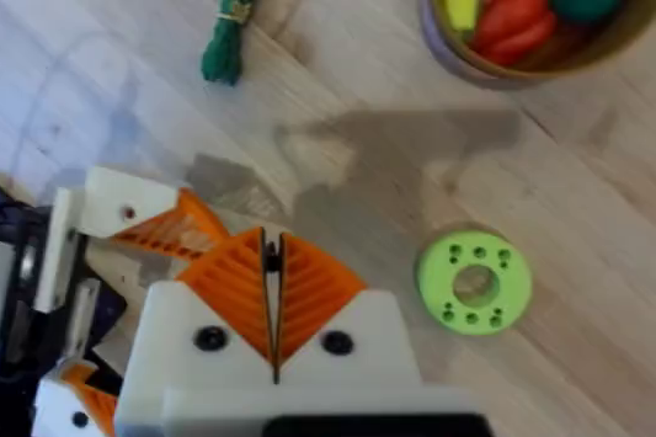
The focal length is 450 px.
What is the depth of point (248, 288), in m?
0.163
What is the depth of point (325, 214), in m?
0.408
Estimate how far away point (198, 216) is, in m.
0.252
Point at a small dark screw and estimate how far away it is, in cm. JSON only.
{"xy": [337, 340], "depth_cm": 13.1}
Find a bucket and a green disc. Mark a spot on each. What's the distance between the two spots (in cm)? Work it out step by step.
Bucket: at (580, 47), depth ≈ 31.1 cm
Green disc: at (479, 315), depth ≈ 38.0 cm
Offset in the image plane ≈ 20.5 cm
Depth offset = 38.0 − 31.1 = 6.9 cm
Distance = √(offset in the image plane² + depth offset²) = √(20.5² + 6.9²) = 21.6 cm
